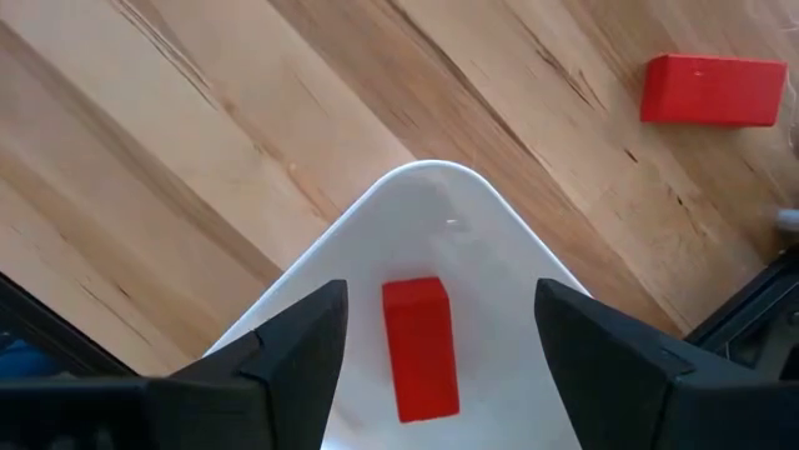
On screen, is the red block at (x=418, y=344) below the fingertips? Yes
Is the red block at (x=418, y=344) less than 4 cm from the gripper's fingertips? No
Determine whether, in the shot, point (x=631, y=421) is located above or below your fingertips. Below
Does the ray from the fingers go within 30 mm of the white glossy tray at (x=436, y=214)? Yes
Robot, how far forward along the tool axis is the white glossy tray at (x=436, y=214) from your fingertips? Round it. 0.10 m
